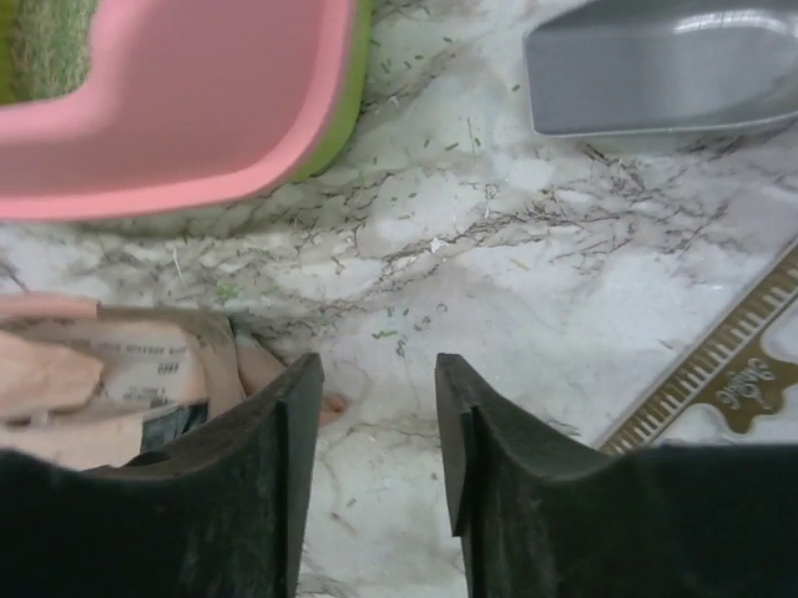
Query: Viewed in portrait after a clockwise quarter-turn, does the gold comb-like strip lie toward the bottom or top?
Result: bottom
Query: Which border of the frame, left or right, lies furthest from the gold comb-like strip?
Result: left
